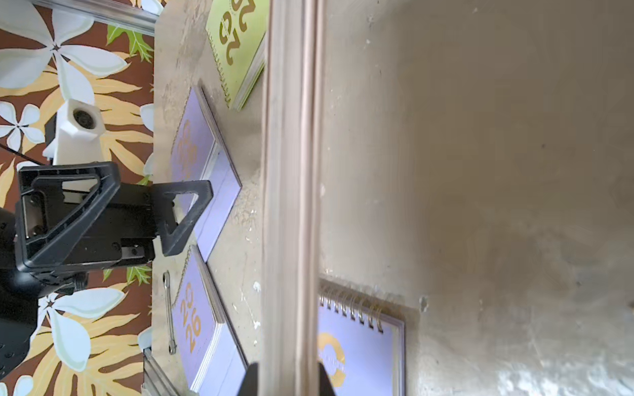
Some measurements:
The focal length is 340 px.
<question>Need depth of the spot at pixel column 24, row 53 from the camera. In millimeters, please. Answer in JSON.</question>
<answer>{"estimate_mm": 636}</answer>
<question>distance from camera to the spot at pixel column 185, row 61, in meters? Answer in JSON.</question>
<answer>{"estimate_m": 0.582}</answer>
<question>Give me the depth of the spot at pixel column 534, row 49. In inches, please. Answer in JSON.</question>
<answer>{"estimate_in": 7.1}</answer>
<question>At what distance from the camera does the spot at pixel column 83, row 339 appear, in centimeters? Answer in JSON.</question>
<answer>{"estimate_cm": 69.7}</answer>
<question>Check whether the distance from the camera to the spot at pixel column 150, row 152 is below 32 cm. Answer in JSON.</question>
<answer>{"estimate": false}</answer>
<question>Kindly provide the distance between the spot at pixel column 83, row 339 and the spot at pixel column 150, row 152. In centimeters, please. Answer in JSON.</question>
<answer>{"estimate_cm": 41.6}</answer>
